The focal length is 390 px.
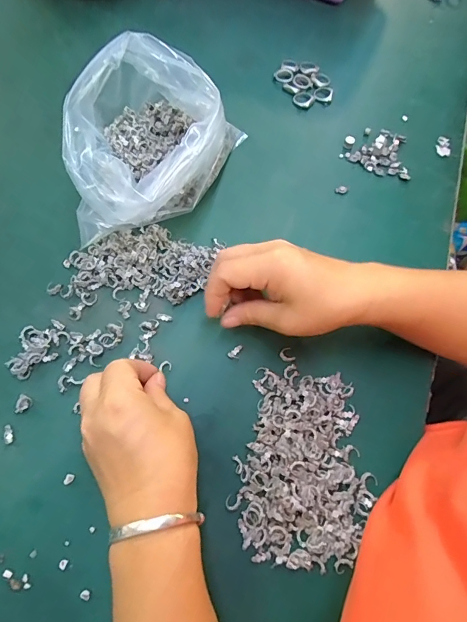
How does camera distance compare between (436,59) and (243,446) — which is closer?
(243,446)

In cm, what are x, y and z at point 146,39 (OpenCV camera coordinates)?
(-7.3, -22.6, 32.2)

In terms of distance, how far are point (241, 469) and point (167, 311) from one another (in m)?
0.14

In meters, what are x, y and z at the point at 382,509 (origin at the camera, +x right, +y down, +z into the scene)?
(0.102, 0.136, 0.264)

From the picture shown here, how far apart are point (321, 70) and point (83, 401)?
452 millimetres

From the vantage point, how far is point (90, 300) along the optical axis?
34.0cm

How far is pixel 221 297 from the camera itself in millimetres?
292

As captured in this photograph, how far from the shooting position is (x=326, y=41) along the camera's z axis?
0.48 meters

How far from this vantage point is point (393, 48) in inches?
19.34

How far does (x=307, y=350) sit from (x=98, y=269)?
19.7cm

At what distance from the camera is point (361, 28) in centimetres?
50.6

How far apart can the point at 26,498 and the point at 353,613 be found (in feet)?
0.74

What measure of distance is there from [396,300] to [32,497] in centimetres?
29.7

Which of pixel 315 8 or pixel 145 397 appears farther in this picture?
pixel 315 8

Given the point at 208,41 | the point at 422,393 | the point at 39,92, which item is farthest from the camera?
the point at 208,41

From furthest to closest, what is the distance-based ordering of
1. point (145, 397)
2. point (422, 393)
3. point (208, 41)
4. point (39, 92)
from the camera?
point (208, 41)
point (39, 92)
point (422, 393)
point (145, 397)

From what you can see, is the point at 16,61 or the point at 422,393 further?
the point at 16,61

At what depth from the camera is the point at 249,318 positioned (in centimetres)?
30.1

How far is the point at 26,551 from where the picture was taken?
10.51 inches

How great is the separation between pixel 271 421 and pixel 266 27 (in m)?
0.49

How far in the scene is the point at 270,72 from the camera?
465mm

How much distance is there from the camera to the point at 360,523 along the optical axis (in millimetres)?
282

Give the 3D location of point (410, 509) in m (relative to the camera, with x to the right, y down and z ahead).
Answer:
(0.111, 0.124, 0.241)
